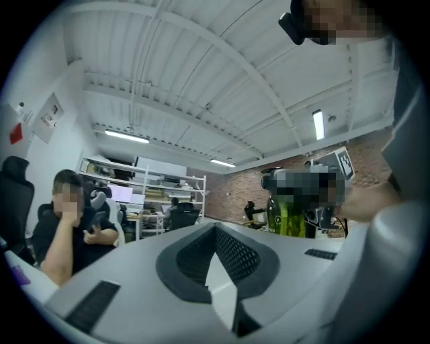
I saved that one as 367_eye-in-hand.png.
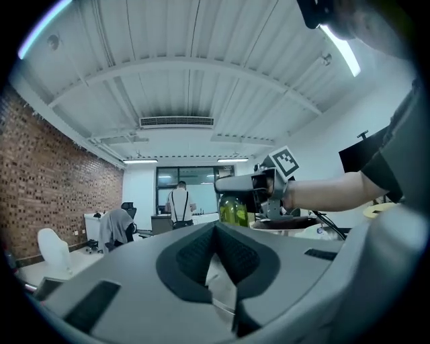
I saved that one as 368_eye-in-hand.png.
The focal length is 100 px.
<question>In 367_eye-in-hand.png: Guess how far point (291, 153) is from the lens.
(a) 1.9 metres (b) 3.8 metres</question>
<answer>b</answer>
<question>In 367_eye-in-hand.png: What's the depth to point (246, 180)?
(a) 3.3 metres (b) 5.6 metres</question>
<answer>b</answer>
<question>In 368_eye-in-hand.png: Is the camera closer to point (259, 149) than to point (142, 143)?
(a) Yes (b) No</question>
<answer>b</answer>
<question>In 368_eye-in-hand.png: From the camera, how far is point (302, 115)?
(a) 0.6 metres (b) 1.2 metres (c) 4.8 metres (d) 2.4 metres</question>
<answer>d</answer>
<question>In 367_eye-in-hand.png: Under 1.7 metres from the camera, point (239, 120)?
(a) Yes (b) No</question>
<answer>b</answer>
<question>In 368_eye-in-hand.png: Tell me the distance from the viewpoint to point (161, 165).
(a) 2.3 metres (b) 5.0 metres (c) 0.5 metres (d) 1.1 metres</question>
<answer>b</answer>
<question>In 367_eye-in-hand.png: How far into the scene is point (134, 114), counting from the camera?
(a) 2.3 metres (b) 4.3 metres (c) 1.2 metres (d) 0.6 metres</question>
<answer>a</answer>
